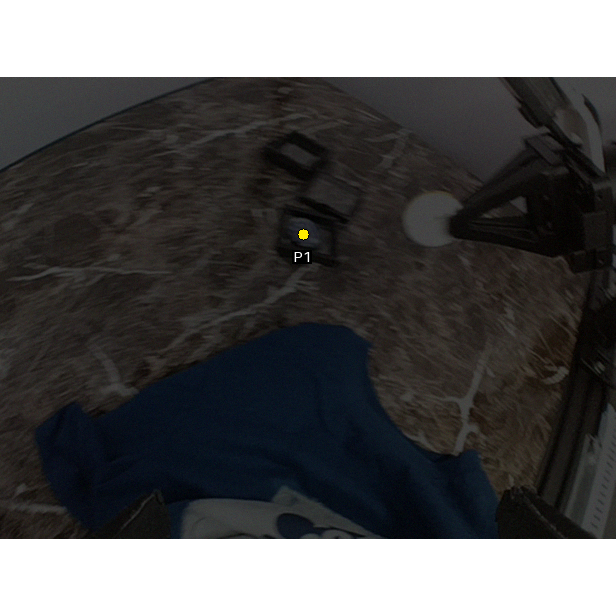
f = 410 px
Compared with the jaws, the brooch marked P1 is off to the left.
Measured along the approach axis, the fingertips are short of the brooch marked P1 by 15.2 in.
